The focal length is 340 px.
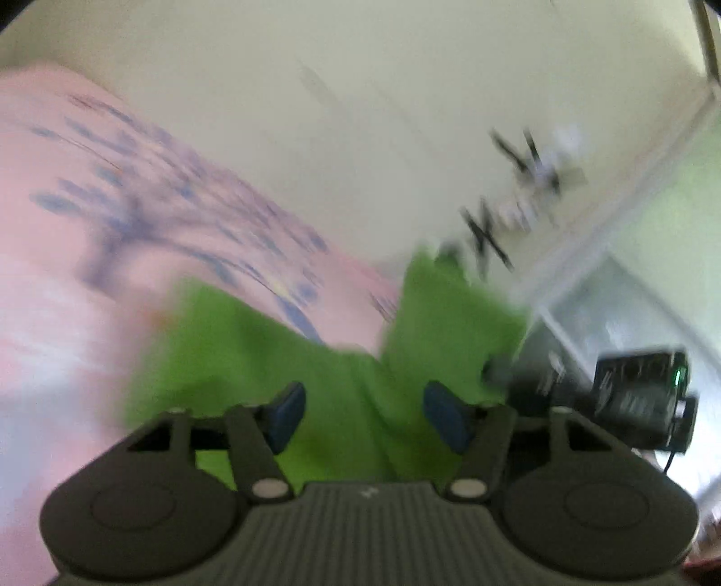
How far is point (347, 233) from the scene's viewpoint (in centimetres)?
64.4

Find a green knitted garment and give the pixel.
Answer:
[253,343]

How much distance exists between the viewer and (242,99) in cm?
42.3

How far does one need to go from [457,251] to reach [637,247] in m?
0.55

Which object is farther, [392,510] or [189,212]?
[189,212]

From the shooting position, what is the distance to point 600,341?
2.276 feet

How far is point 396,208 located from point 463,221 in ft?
0.55

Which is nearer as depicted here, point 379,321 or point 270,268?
point 270,268

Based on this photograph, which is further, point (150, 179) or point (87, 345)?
point (150, 179)

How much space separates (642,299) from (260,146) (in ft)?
3.08

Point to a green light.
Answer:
(677, 376)

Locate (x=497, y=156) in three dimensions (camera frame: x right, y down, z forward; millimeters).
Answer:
(273, -316, 616)

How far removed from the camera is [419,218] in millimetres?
670

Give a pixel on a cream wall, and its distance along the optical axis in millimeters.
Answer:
(316, 113), 475 millimeters

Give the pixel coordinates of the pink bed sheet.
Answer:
[54,253]

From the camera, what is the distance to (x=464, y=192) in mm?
657

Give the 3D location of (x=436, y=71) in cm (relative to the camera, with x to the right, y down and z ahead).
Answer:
(12.1, -40.8, 47.0)

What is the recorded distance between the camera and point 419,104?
0.51 m

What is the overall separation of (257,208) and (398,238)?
30.3cm

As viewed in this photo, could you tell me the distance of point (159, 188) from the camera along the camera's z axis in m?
0.30

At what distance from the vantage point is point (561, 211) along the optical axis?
76.5cm
